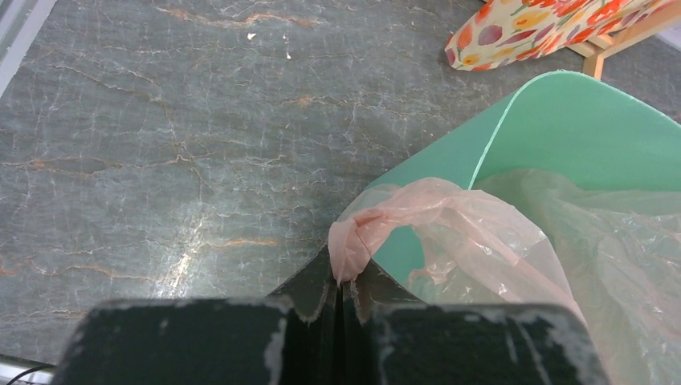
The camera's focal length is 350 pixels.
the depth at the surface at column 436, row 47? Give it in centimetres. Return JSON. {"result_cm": 46.9}
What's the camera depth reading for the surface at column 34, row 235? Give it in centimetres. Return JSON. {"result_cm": 32.2}
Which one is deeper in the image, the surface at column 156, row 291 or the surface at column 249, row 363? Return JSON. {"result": "surface at column 156, row 291"}
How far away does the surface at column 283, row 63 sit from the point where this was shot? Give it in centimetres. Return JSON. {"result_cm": 40.7}
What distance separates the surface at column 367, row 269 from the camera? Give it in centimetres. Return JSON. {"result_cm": 9.8}
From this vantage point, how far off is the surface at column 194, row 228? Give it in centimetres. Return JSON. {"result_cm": 36.0}
